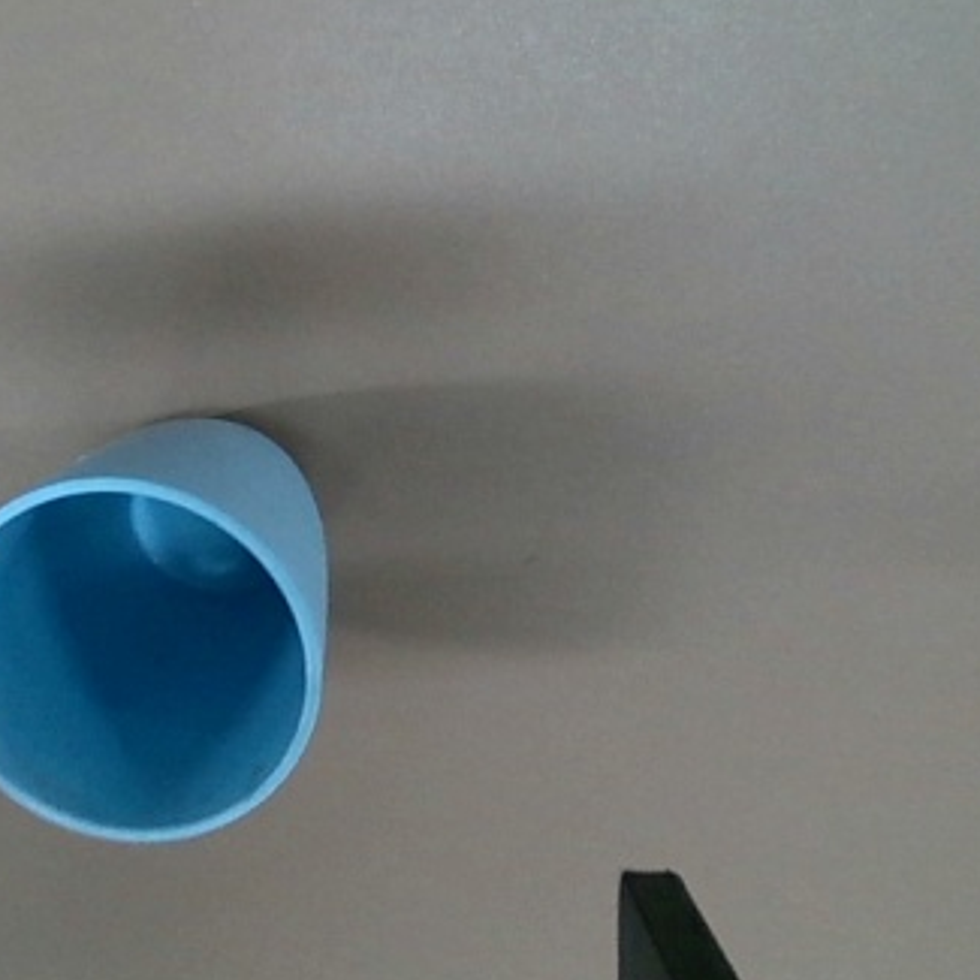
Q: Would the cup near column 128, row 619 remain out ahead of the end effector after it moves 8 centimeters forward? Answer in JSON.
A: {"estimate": true}
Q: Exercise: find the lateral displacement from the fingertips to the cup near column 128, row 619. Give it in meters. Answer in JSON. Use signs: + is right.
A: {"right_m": -0.049}
